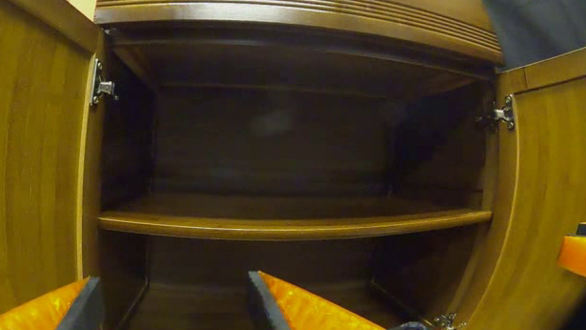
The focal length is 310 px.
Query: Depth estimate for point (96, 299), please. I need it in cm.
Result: 12cm
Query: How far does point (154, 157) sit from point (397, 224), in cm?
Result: 46cm
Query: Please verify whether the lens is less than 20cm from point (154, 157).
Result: No
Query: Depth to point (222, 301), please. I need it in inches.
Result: 24in
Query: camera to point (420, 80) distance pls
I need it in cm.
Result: 43cm
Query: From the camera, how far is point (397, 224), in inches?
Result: 14in
